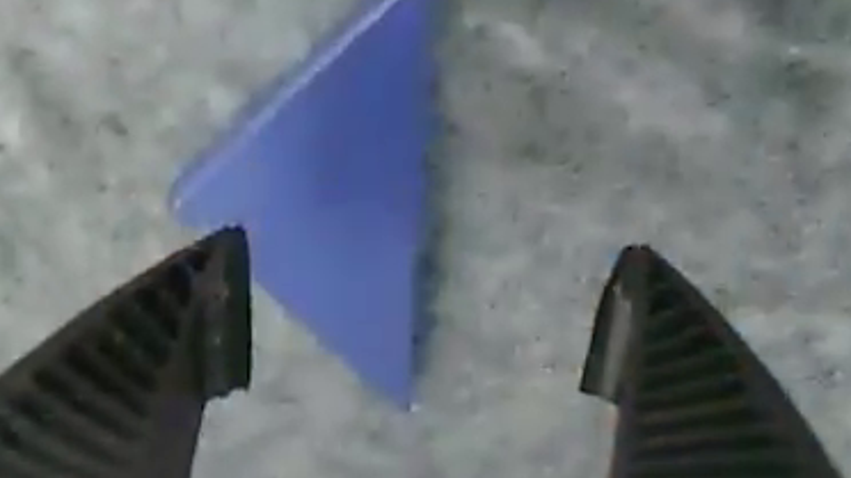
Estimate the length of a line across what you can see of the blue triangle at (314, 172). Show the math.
Real size ≈ 3.5 cm
Edge pixels: (185, 164), (430, 180)
Size in the image = √((430 − 185)² + (180 − 164)²) = 246 px
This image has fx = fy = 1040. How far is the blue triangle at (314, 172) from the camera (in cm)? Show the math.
Depth = focal length × real size ÷ size in the image = 1040 × 3.5 ÷ 246 = 14.8 cm
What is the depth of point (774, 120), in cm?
14.6
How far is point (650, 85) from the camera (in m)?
0.144
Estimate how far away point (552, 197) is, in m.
0.150
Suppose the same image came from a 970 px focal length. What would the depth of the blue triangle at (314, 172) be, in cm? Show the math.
Depth = focal length × real size ÷ size in the image = 970 × 3.5 ÷ 246 = 13.8 cm
